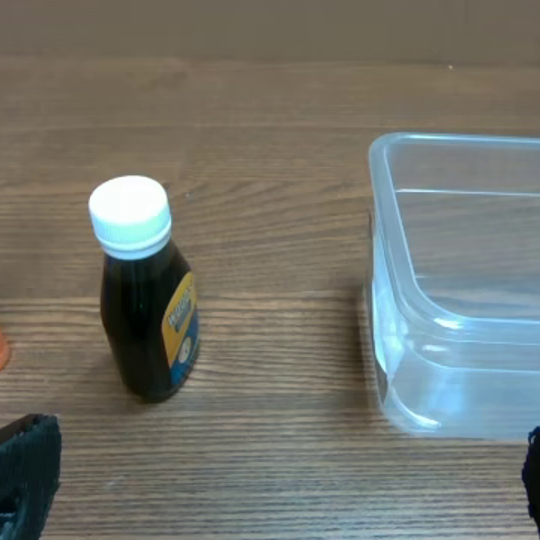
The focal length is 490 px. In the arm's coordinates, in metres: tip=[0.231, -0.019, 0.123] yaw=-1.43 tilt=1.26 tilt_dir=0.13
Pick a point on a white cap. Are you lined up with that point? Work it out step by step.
White cap: at (131, 218)
Where the gripper would land if lowered vertically: below the picture
Error right in the picture ~ -0.057 m
Error up in the picture ~ 0.096 m
Picture right, in the arm's axes = (cos(yaw), sin(yaw)) = (cos(-1.43), sin(-1.43)) = (0.140, -0.990)
Picture up, in the arm's axes = (-sin(yaw), cos(yaw)) = (0.990, 0.140)
Move = error right * picture right + error up * picture up = -0.057 * (0.140, -0.990) + 0.096 * (0.990, 0.140) = (0.087, 0.070) m
Target = tip + move = (0.231, -0.019) + (0.087, 0.070) = (0.318, 0.051) m
Length of the move = sqrt(0.087**2 + 0.070**2) = 0.112 m
Lined up (within 0.02 m)? 0.112 >= 0.02, so no
